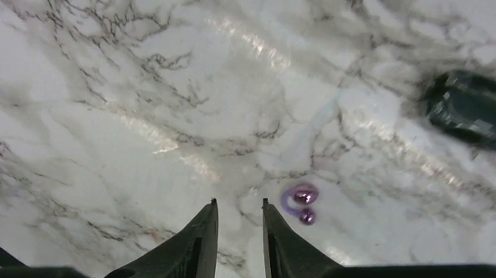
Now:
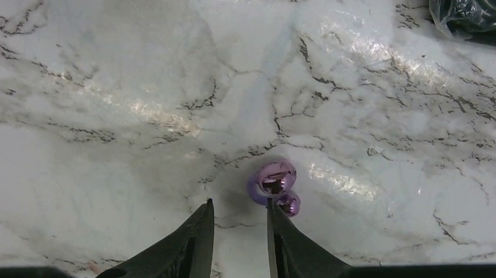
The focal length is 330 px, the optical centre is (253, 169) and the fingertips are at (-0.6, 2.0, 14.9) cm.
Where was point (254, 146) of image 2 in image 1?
[294, 171]
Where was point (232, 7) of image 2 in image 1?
[301, 82]
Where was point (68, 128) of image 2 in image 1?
[175, 131]
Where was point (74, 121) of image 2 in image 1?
[181, 127]
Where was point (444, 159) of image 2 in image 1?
[421, 210]
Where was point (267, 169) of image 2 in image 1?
[298, 188]
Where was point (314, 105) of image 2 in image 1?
[339, 153]
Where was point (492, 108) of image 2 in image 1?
[457, 182]
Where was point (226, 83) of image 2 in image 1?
[285, 126]
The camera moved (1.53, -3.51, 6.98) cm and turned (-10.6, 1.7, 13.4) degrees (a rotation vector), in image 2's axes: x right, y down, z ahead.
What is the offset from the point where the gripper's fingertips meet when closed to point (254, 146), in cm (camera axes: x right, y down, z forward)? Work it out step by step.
In image 1: (294, 171)
Lens distortion: small
Without the rotation = (294, 171) rotated by (10.6, -1.7, -13.4) degrees = (277, 101)
Disparity in y = 101 − 146 = -45 px
Pixels from centre = 101 − 169 = -68 px
Depth = (focal length × move down − pixels from centre × move ahead) ÷ disparity = (330 × (-3.51) − (-68) × 6.98) ÷ (-45) = (-1158.3 − (-474.64)) ÷ (-45) = -683.66 ÷ (-45) = 15.2 cm
Right of the camera = (x − centre x) × depth ÷ focal length = (254 − 253) × 15.2 ÷ 330 = 0.0 cm
Down from the camera = (y − centre y) × depth ÷ focal length = (146 − 169) × 15.2 ÷ 330 = -1.1 cm
Offset = (right, down, depth) − fingertips = (0.0, -1.1, 15.2) − (-0.6, 2.0, 14.9) = (0.6, -3.1, 0.3) cm
Between the fingers? no
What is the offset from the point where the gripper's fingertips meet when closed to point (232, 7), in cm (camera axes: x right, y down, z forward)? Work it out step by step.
In image 1: (301, 82)
Lens distortion: small
Without the rotation = (301, 82) rotated by (10.6, -1.7, -13.4) degrees = (264, 5)
Disparity in x = 264 − 232 = 32 px
Pixels from centre = 264 − 253 = 11 px
Depth = (focal length × move right − pixels from centre × move ahead) ÷ disparity = (330 × 1.53 − 11 × 6.98) ÷ 32 = (504.9 − 76.78) ÷ 32 = 428.12 ÷ 32 = 13.4 cm
Right of the camera = (x − centre x) × depth ÷ focal length = (232 − 253) × 13.4 ÷ 330 = -0.9 cm
Down from the camera = (y − centre y) × depth ÷ focal length = (7 − 169) × 13.4 ÷ 330 = -6.6 cm
Offset = (right, down, depth) − fingertips = (-0.9, -6.6, 13.4) − (-0.6, 2.0, 14.9) = (-0.3, -8.6, -1.5) cm
Between the fingers? no
